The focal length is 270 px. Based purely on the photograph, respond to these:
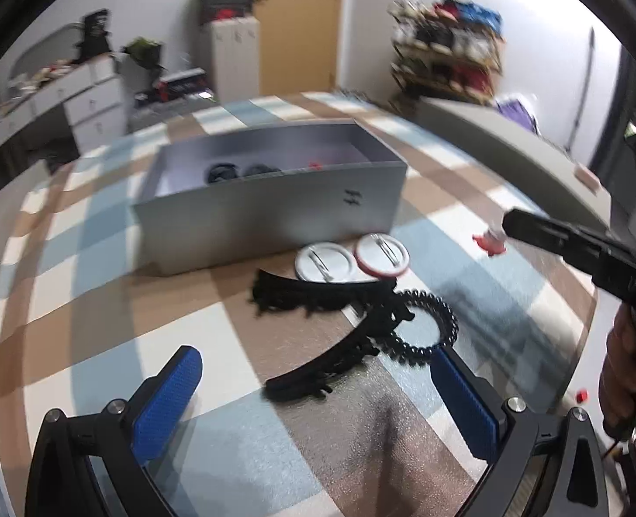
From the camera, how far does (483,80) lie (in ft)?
3.178

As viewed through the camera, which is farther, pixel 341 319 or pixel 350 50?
pixel 350 50

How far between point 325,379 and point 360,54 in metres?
2.485

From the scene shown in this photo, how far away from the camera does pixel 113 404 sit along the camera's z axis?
0.057 metres

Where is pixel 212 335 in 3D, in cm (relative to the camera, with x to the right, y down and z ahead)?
(-6.2, 4.5, 14.6)

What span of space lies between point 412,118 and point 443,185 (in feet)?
4.882

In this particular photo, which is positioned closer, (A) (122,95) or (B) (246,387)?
(B) (246,387)

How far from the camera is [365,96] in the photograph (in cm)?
184.1

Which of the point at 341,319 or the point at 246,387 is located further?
the point at 341,319

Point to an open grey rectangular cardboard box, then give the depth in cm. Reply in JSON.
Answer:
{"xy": [272, 210], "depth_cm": 16.5}

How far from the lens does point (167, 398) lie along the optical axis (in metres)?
0.073

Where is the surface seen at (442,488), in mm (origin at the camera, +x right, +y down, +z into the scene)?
(64, 115, 87)

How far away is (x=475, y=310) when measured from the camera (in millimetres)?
167

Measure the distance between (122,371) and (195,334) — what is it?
5.6cm

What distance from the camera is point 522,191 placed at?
12.96 inches

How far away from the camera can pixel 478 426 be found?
0.061m

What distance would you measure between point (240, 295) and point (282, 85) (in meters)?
2.307

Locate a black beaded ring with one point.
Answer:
[429, 324]

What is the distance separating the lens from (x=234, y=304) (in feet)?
0.532
